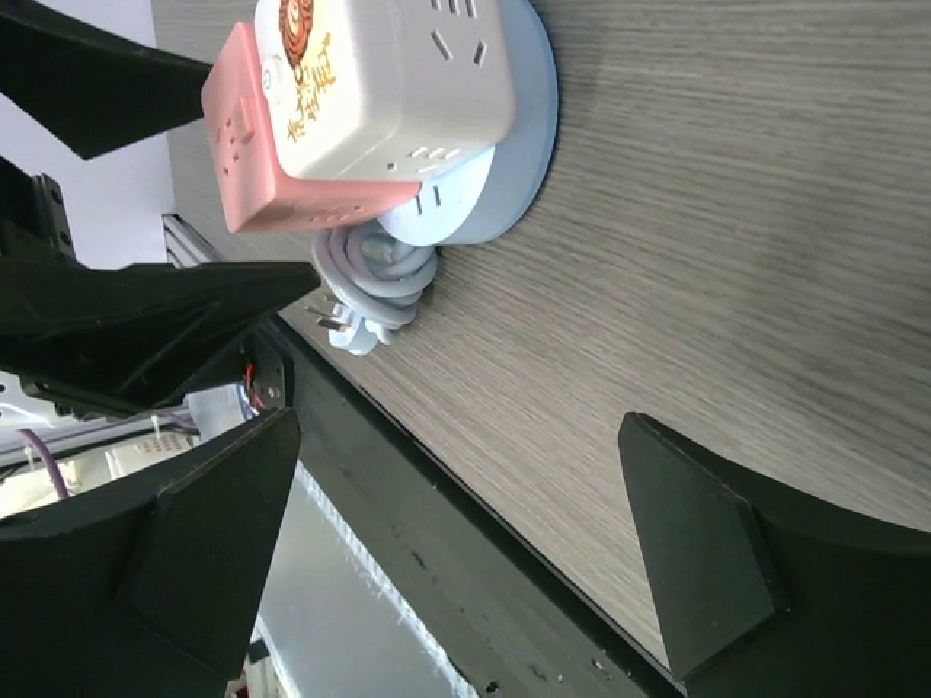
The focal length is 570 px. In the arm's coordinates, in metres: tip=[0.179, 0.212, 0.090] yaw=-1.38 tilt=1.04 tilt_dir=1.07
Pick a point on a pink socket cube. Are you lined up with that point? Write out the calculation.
Pink socket cube: at (264, 199)
Spot straight below the gripper: (639, 362)
Gap right in the image: about -0.088 m
Gap up in the image: about 0.053 m
Image right, in the arm's axes = (cos(yaw), sin(yaw)) = (cos(-1.38), sin(-1.38)) = (0.190, -0.982)
Image up, in the arm's axes = (-sin(yaw), cos(yaw)) = (0.982, 0.190)
Move = gap right * image right + gap up * image up = -0.088 * (0.190, -0.982) + 0.053 * (0.982, 0.190) = (0.035, 0.096) m
New position = tip + move = (0.179, 0.212) + (0.035, 0.096) = (0.214, 0.308) m
Distance to move = sqrt(0.035^2 + 0.096^2) = 0.102 m
Lined up (within 0.02 m)? 0.102 >= 0.02, so no
